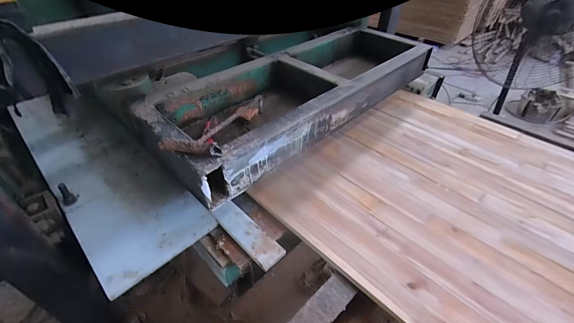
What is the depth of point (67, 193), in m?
0.689
